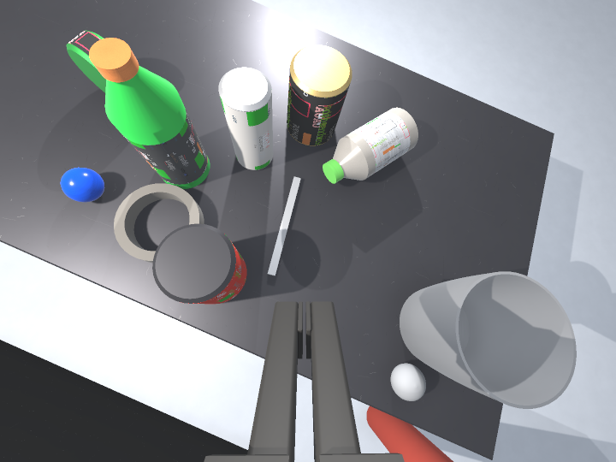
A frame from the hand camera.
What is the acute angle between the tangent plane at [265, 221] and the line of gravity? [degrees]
90
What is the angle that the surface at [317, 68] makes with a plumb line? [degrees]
90
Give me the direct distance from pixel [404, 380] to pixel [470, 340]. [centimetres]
11.8
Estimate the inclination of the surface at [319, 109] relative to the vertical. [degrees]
0
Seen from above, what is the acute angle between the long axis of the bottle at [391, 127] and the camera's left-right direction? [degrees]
35
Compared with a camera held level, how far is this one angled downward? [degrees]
74
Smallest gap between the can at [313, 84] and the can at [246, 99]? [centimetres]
3.5
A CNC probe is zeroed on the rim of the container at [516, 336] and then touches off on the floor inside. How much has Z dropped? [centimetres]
13.0
